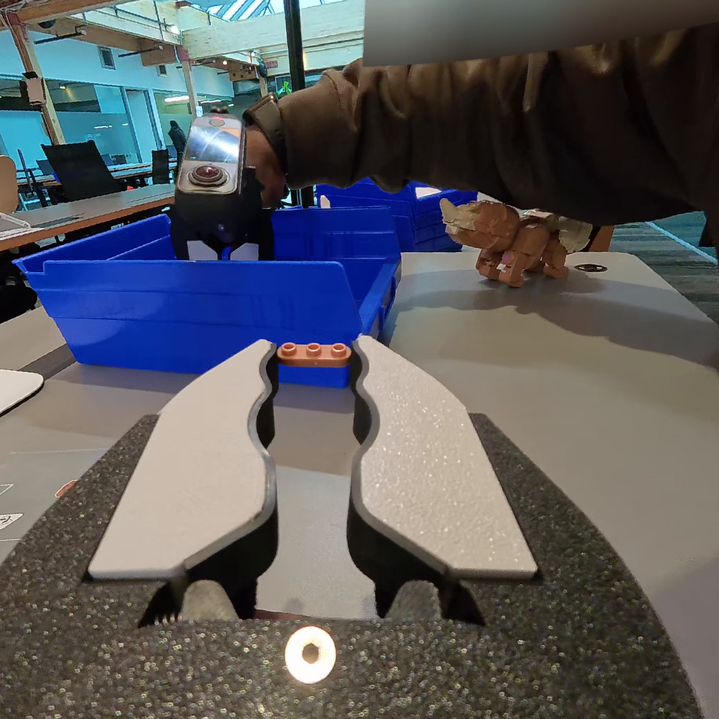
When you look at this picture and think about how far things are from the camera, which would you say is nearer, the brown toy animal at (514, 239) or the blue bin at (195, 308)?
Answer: the blue bin
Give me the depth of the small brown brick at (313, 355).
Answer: ~5.1 in
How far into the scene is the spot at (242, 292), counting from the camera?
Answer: ~11.3 in
